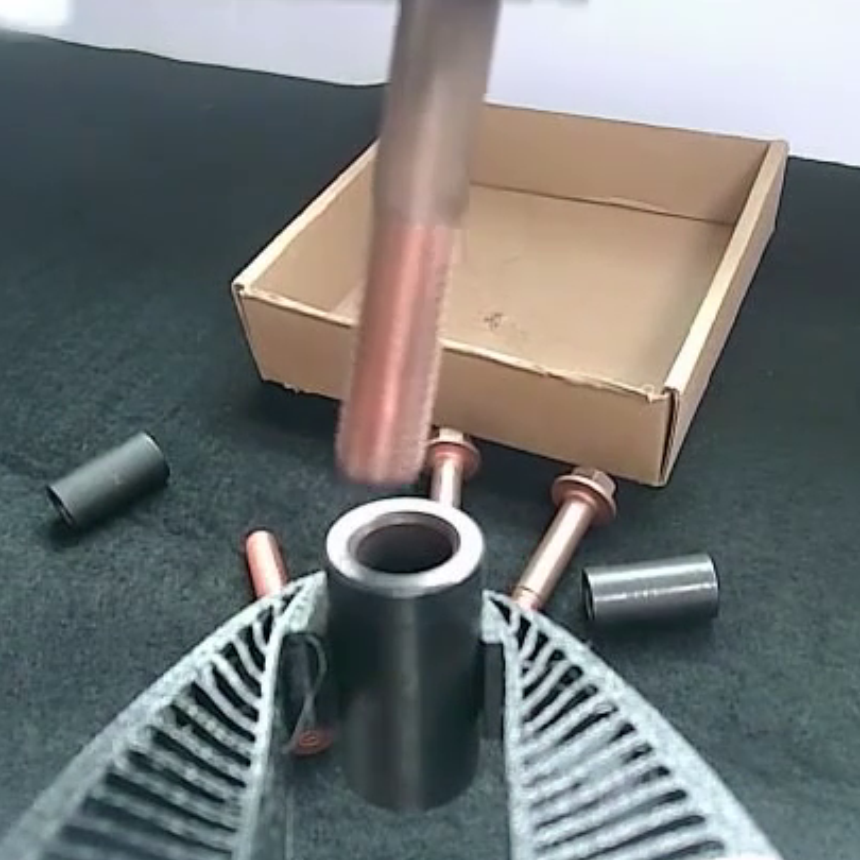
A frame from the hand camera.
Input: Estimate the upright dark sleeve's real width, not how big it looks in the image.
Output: 2.0 centimeters
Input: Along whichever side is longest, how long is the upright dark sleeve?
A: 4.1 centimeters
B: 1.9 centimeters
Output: A
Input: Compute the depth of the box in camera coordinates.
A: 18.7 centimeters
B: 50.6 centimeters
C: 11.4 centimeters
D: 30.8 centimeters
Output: D
